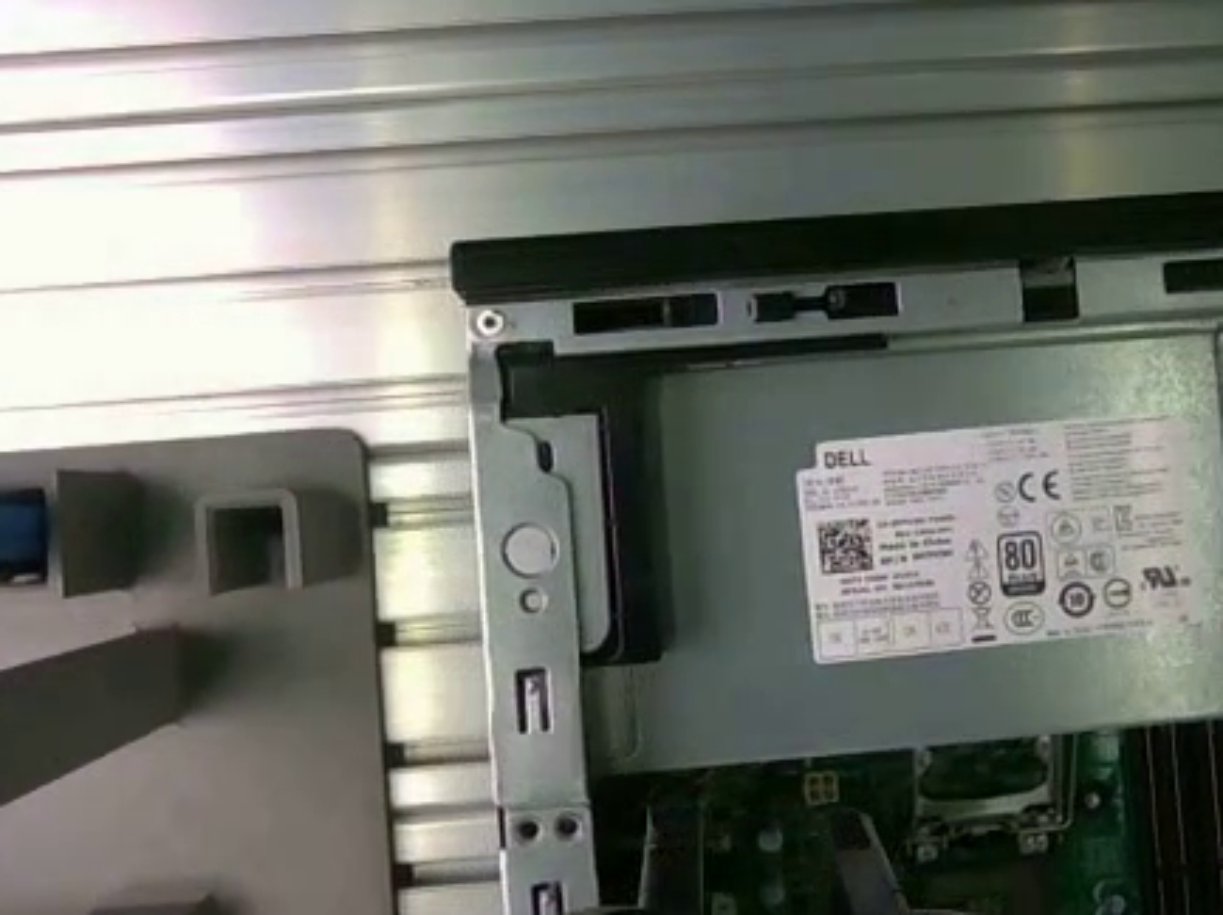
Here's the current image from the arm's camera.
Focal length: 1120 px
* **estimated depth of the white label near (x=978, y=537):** 21.7 cm.
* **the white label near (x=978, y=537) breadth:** 4.2 cm.
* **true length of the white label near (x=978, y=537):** 7.7 cm.
